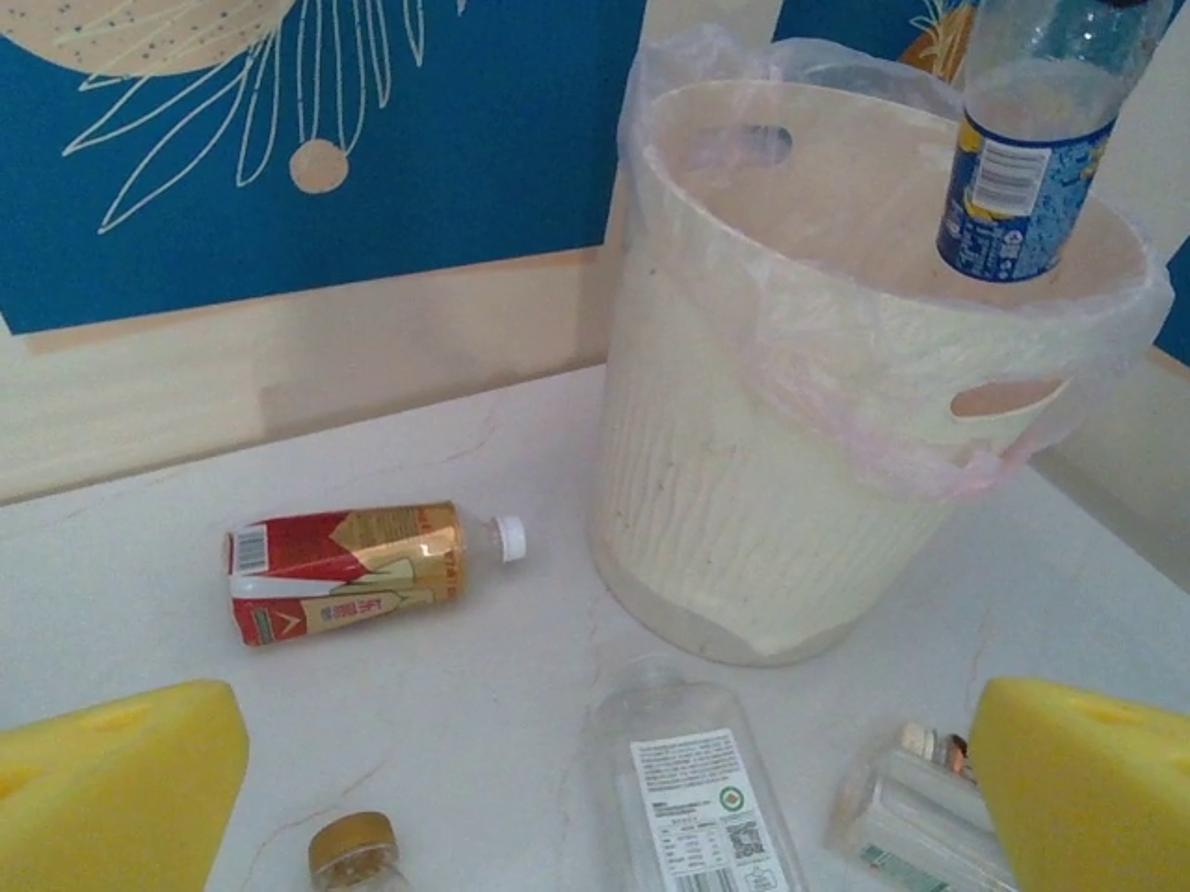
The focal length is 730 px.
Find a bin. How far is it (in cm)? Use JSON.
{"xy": [744, 504], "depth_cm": 38.1}
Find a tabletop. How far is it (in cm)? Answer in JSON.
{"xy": [467, 727], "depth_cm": 43.4}
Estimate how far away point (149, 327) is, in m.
0.473
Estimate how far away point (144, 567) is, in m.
0.478
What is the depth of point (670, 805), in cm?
37.1
